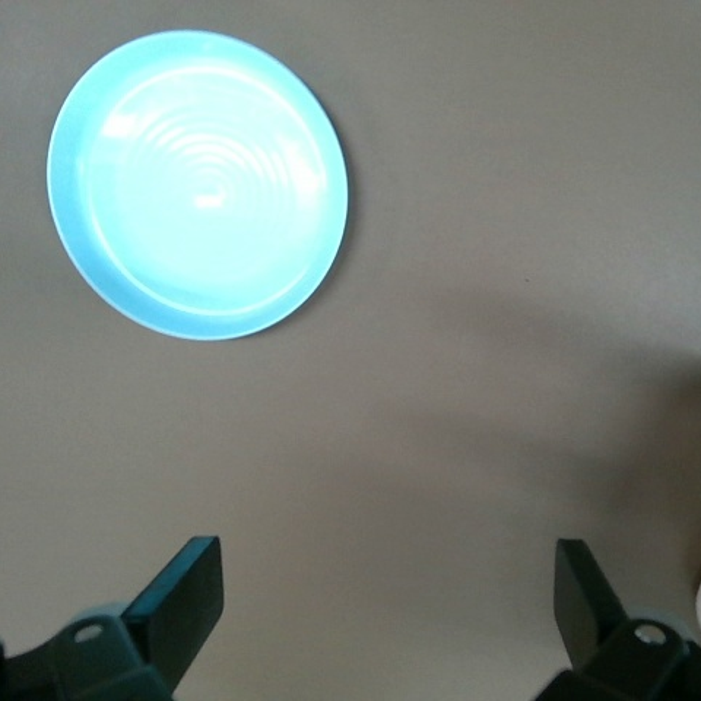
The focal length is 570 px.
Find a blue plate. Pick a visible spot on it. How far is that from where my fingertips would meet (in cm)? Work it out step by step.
Where the fingertips would meet: at (388, 570), depth ≈ 16.4 cm
Blue plate: at (196, 175), depth ≈ 36.0 cm
Ahead = object depth − fingertip depth = 36.0 − 16.4 = 19.6 cm
Right of the fingertips ≈ -13.5 cm
Down from the fingertips ≈ -17.8 cm
Distance = √(ahead² + right² + down²) = √(19.6² + (-13.5)² + (-17.8)²) = 29.7 cm
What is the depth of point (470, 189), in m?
0.372
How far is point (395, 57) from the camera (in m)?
0.353
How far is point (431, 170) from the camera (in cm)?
36.9
